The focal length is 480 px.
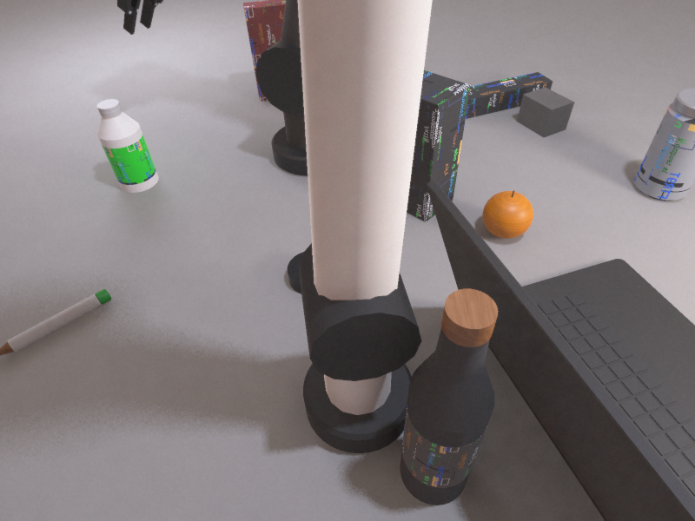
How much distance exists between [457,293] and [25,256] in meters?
0.634

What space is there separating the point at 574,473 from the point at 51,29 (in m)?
1.591

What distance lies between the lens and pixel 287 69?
2.170ft

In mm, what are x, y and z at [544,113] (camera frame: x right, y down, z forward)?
(336, -252, 814)

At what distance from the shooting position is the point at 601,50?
3.588ft

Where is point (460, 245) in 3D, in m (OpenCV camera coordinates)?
(0.096, -0.013, 0.407)

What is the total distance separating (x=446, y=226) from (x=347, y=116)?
8.42 inches

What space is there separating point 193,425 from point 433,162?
1.363ft

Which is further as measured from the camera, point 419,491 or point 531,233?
point 531,233

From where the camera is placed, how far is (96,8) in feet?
4.719

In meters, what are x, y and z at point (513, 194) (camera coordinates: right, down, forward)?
(0.216, -0.085, 0.619)

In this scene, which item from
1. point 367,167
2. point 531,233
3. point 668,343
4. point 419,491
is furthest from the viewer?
point 531,233

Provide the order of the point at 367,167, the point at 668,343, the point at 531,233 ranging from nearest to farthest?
the point at 367,167
the point at 668,343
the point at 531,233

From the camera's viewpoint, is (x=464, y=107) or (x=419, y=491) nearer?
(x=419, y=491)

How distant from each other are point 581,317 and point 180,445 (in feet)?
1.467

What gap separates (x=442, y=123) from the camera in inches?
23.00

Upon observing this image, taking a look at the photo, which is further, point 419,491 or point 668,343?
point 668,343

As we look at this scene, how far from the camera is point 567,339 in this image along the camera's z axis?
517 millimetres

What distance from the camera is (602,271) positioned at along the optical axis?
588 millimetres

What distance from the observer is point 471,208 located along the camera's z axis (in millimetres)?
701

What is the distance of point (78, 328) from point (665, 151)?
2.610ft

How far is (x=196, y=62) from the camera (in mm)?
1118

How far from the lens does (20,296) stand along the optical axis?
0.605 meters
